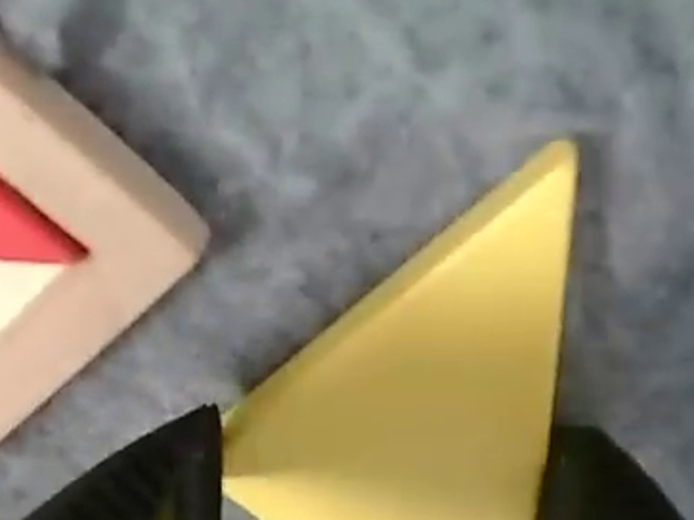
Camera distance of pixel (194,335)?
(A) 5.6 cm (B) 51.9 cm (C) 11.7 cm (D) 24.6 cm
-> (C)
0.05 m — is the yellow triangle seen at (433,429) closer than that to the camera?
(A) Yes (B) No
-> (B)
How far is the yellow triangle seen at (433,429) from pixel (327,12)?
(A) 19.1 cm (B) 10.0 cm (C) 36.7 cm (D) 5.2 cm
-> (D)
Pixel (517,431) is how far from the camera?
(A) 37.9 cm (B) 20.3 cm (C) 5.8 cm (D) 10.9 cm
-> (D)
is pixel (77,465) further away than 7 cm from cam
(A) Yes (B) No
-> (A)
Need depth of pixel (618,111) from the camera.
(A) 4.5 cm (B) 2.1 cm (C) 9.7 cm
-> (C)
